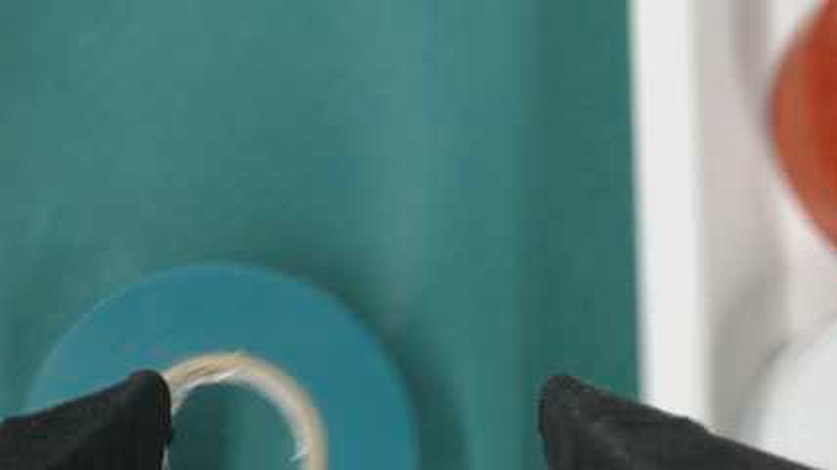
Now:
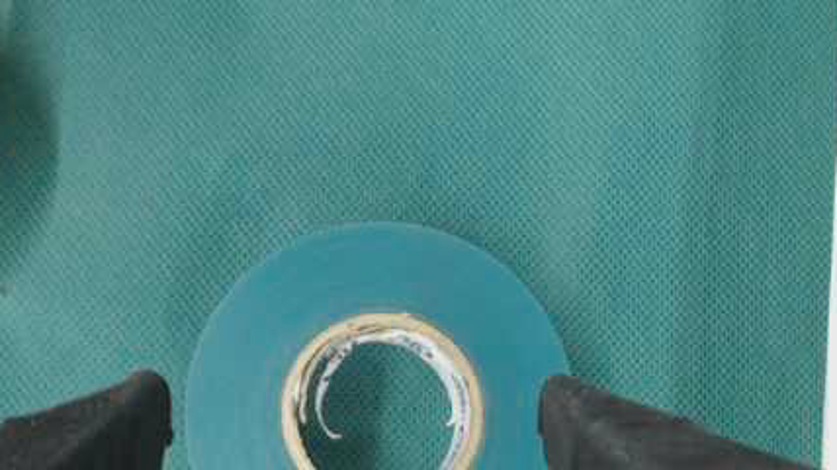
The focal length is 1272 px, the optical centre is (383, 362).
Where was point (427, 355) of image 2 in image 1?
[267, 393]
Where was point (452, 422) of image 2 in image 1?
[297, 456]
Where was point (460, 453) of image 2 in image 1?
out of view
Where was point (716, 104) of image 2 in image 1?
[537, 119]
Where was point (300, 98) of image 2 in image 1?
[123, 146]
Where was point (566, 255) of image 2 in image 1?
[399, 280]
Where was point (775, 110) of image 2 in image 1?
[595, 120]
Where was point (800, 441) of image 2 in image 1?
hidden
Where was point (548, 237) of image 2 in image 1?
[380, 264]
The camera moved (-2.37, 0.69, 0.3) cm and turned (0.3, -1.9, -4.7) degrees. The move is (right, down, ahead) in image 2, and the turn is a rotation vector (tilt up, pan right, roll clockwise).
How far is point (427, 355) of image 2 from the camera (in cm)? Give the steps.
In image 1: (267, 393)
Lens distortion: small
Without the rotation = (267, 393) rotated by (-0.3, 1.9, 4.7) degrees = (307, 392)
Parallax in x = 307 - 427 = -120 px
Pixels from centre = 307 - 383 = -76 px
Depth = (focal length * move right - pixels from centre * move ahead) / parallax = (1272 * (-2.37) - (-76) * 0.3) / (-120) = (-3014.64 - (-22.8)) / (-120) = -2991.84 / (-120) = 24.9 cm
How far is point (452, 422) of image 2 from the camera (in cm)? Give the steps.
In image 1: (297, 456)
Lens distortion: small
Without the rotation = (297, 456) rotated by (-0.3, 1.9, 4.7) degrees = (332, 457)
Parallax in x = 332 - 452 = -120 px
Pixels from centre = 332 - 383 = -51 px
Depth = (focal length * move right - pixels from centre * move ahead) / parallax = (1272 * (-2.37) - (-51) * 0.3) / (-120) = (-3014.64 - (-15.3)) / (-120) = -2999.34 / (-120) = 25.0 cm
